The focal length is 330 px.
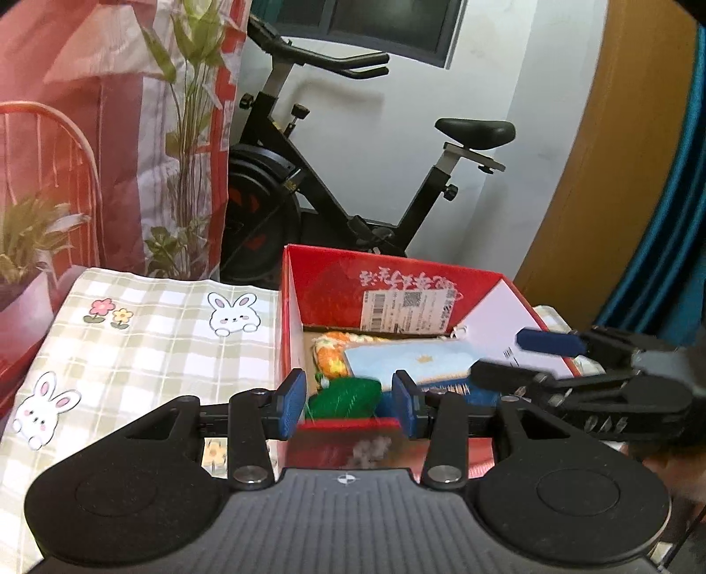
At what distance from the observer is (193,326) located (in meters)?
0.403

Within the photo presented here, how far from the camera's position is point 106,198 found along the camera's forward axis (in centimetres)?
43.4

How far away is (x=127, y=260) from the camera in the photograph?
1.823 ft

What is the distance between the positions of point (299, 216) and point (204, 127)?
0.463 m

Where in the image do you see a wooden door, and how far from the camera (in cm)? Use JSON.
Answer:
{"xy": [618, 176], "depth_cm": 55.0}

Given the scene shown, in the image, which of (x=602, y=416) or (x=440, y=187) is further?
(x=440, y=187)

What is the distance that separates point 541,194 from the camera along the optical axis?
0.782m

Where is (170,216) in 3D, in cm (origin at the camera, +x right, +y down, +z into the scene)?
(-41.3, -19.5, 67.4)

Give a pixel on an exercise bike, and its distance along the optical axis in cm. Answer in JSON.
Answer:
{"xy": [315, 183], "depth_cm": 100.1}

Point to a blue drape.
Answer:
(675, 247)

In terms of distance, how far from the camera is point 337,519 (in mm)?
48

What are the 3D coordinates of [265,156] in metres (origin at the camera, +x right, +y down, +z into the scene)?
(-0.257, -0.447, 0.941)

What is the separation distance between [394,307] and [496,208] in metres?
0.871

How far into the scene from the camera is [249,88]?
0.883 meters

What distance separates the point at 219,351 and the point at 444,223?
1.161 m

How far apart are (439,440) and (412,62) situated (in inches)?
50.99

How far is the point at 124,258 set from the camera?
0.541 meters

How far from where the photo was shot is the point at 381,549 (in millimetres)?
41

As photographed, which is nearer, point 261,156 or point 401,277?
point 401,277

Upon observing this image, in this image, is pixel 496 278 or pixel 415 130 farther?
pixel 415 130
